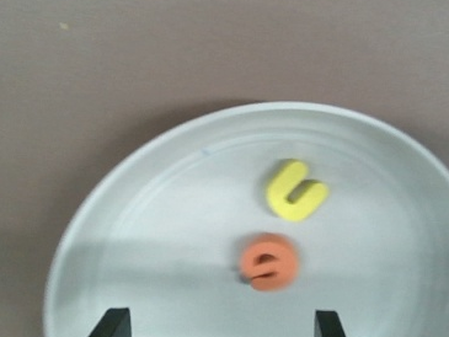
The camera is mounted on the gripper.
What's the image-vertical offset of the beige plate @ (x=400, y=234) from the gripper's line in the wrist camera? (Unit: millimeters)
16 mm up
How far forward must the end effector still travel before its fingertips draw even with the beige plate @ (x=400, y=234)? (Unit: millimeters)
roughly 67 mm
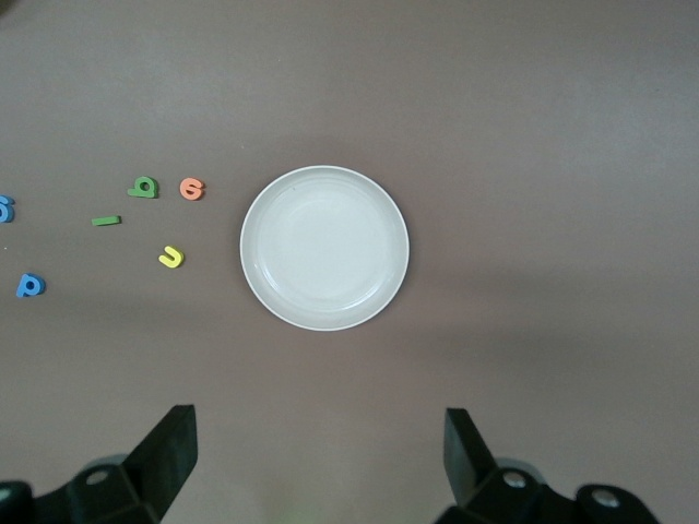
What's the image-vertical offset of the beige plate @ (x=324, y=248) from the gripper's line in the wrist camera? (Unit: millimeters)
37 mm up
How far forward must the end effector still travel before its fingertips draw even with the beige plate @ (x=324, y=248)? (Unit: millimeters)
roughly 364 mm
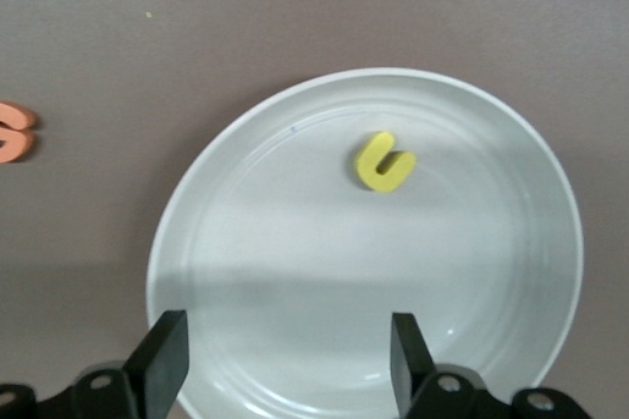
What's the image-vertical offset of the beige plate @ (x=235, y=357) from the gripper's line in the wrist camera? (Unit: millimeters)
41 mm down
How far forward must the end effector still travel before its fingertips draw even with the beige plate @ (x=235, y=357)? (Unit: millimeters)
roughly 59 mm
